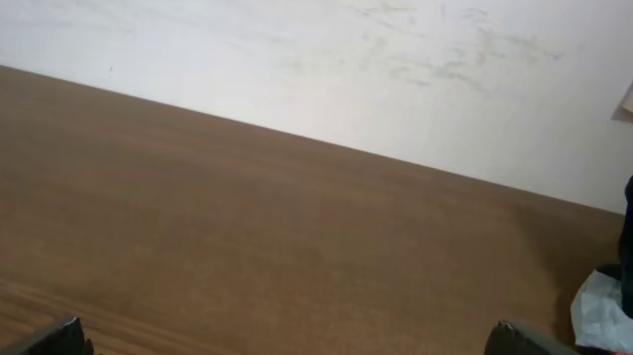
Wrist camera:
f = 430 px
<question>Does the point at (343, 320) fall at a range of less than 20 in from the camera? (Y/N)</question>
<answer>Y</answer>
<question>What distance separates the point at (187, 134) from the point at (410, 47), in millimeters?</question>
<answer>308 mm</answer>
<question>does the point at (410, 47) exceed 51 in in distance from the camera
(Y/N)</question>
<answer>N</answer>
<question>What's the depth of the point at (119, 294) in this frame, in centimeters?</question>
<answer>30.8 cm</answer>
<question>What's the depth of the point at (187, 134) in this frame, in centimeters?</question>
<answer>55.8 cm</answer>
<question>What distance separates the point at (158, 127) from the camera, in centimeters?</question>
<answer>55.4 cm</answer>
